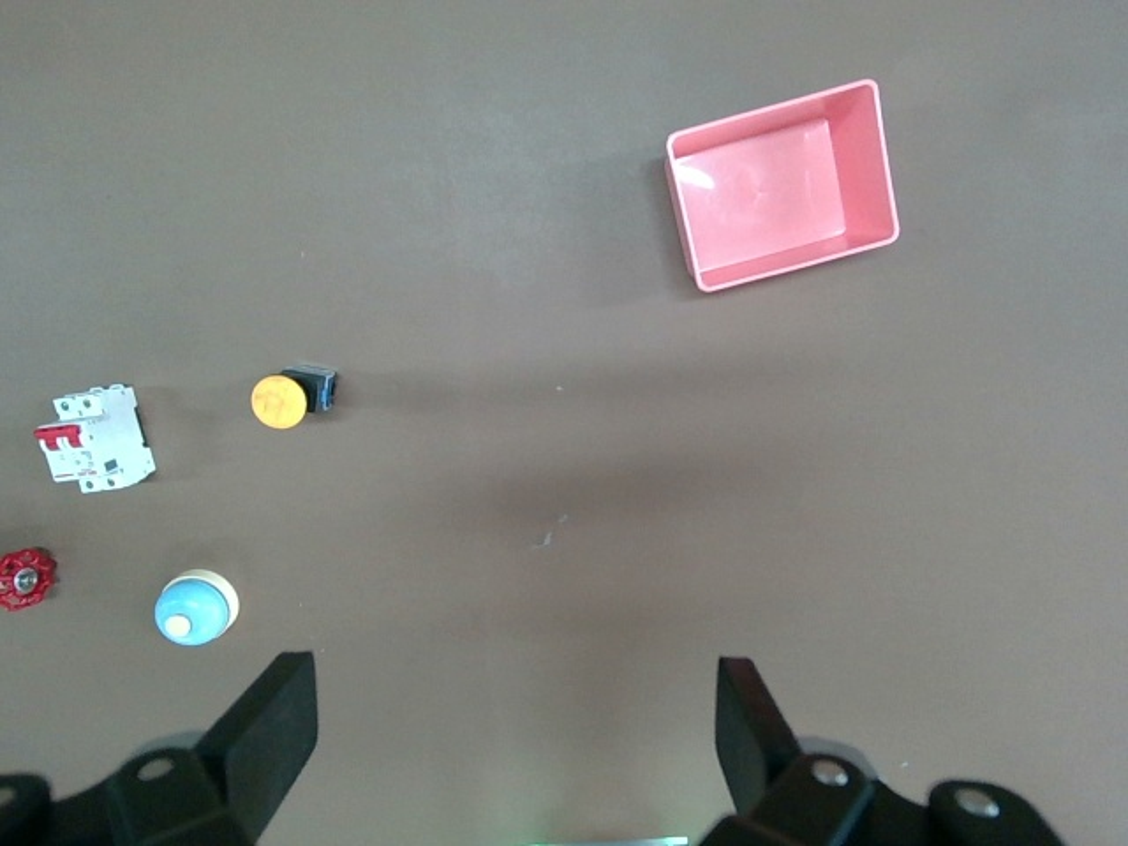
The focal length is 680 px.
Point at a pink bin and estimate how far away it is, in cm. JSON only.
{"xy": [781, 189], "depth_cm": 52.5}
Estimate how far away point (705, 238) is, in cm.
53.3
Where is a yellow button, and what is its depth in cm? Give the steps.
Position in the image: (275, 397)
Endpoints: (251, 402), (305, 402)
Apparent size = 305 - 251 = 54 px
Real size: about 3.9 cm
Depth = focal length * real size / apparent size = 680 * 3.9 / 54 = 49.1 cm
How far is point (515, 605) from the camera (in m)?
0.610
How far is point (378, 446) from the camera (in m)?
0.575
